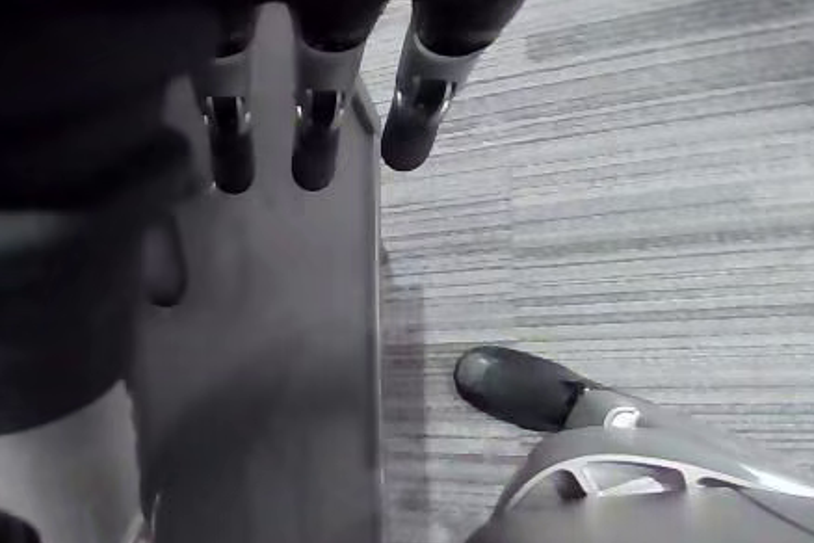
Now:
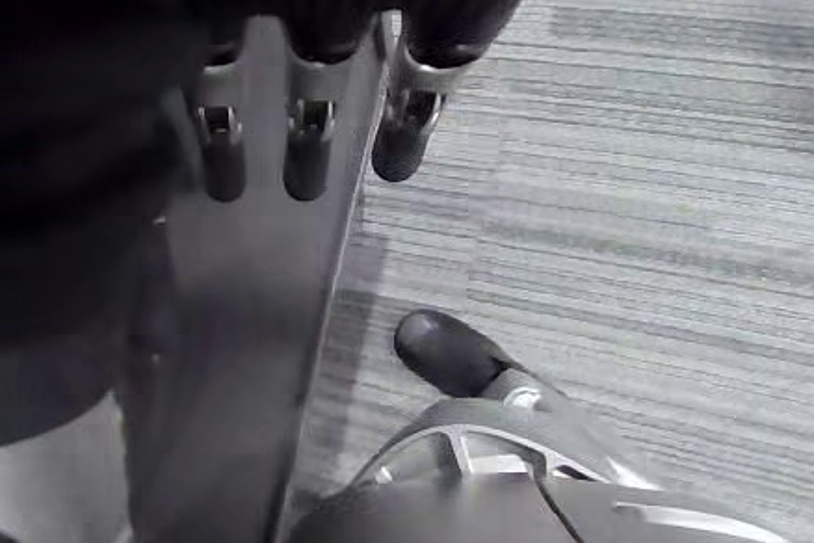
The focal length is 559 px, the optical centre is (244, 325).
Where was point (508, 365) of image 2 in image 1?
[582, 385]
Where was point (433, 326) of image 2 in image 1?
[492, 362]
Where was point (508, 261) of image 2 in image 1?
[550, 280]
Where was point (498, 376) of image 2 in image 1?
[578, 399]
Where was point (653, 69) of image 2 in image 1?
[641, 65]
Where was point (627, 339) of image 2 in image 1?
[699, 330]
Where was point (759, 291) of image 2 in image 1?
out of view
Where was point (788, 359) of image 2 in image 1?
out of view
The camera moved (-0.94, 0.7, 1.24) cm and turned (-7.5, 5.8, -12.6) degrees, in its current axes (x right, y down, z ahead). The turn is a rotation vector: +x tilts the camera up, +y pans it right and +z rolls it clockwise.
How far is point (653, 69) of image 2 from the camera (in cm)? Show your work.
Same point in image 1: (641, 65)
Lens distortion: small
Corrected for the turn = (641, 65) rotated by (7.5, -5.8, 12.6) degrees = (635, 82)
Shift in x = 635 - 653 = -18 px
Pixels from centre = 635 - 244 = 391 px
Depth = (focal length · move right - pixels from centre · move ahead) / shift = (559 · (-0.94) - 391 · 1.24) / (-18) = (-525.46 - 484.84) / (-18) = -1010.3 / (-18) = 56.1 cm
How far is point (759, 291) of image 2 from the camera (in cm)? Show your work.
Same point in image 1: out of view, so can't triangulate
Depth ≈ 51.8 cm
